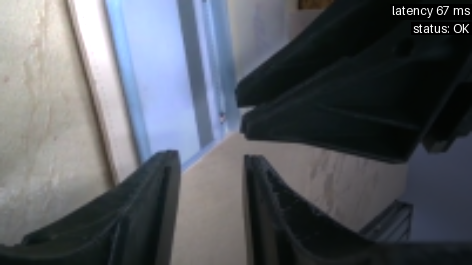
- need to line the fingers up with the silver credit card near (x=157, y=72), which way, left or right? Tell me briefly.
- The silver credit card near (x=157, y=72) lies to the gripper's left.
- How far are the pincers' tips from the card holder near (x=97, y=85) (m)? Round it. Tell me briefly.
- The card holder near (x=97, y=85) lies roughly 0.06 m from the fingertips.
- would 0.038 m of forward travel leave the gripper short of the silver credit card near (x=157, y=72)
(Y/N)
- Y
